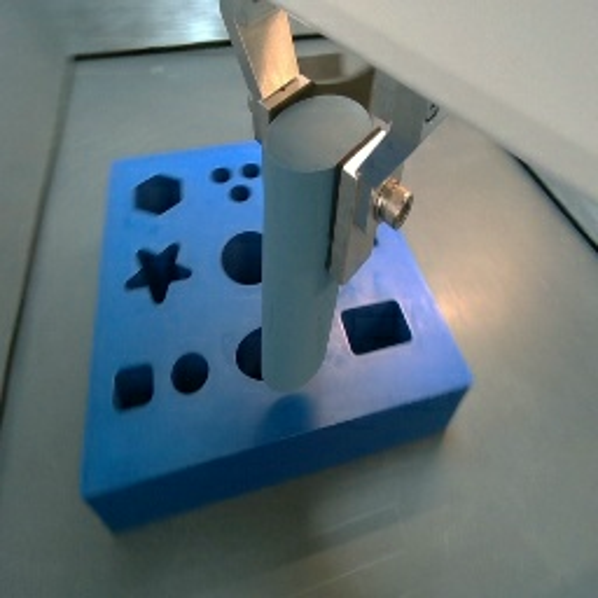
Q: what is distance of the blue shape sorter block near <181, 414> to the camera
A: approximately 20.5 cm
